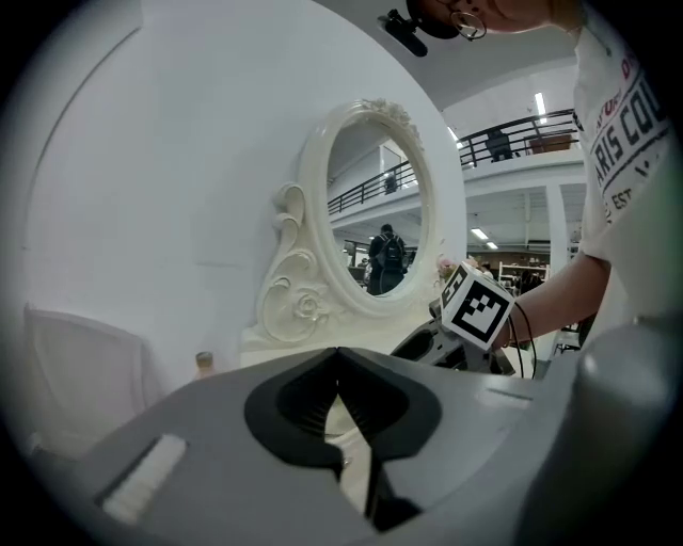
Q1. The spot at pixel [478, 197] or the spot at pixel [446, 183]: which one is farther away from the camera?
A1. the spot at pixel [478, 197]

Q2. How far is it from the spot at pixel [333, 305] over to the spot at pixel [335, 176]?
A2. roughly 31.1 cm

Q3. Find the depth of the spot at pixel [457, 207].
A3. roughly 73.0 cm

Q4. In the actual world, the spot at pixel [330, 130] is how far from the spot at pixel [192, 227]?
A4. roughly 35.5 cm

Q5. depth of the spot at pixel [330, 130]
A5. roughly 29.9 cm

